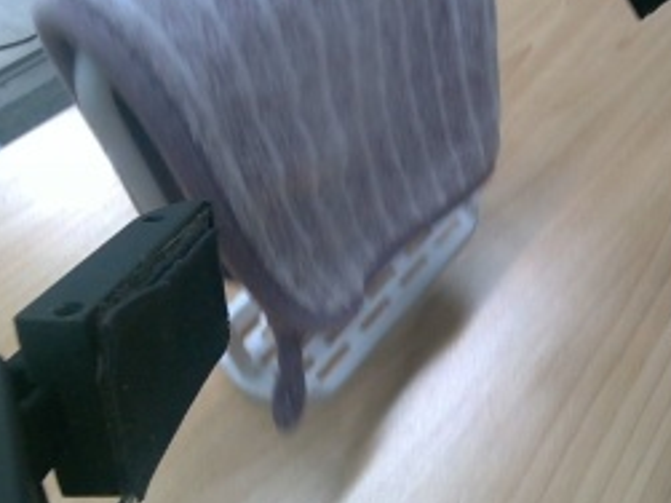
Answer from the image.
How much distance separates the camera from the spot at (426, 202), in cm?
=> Around 24.2cm.
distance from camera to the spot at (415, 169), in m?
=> Around 0.232m.
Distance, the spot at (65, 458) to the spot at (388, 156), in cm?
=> Around 16.6cm.
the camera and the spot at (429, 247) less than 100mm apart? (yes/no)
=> No.
